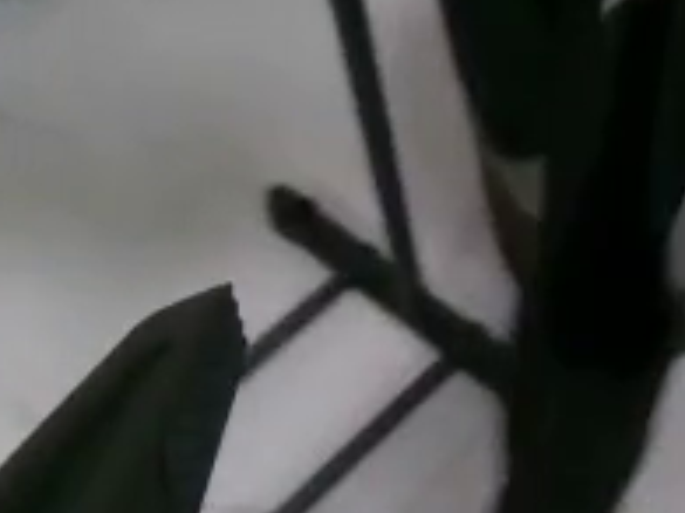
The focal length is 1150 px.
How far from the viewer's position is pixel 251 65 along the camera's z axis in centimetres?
133.2

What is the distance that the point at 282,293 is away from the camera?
1.12m

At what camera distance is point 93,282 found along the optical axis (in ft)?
3.83

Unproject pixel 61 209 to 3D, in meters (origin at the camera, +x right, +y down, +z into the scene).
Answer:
(-0.271, -0.044, 1.235)

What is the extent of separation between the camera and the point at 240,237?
117.2 cm

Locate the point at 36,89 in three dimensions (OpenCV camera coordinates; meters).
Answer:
(-0.321, -0.178, 1.357)

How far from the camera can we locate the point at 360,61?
2.691 ft

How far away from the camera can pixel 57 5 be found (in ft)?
4.74

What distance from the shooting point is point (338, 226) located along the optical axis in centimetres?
112.7

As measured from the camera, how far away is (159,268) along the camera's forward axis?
1161 mm

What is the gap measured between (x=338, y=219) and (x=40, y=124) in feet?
1.19

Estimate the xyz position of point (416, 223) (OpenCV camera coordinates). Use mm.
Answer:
(77, -32, 1147)

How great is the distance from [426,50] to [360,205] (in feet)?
0.76

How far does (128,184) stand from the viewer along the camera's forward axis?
1.24 meters
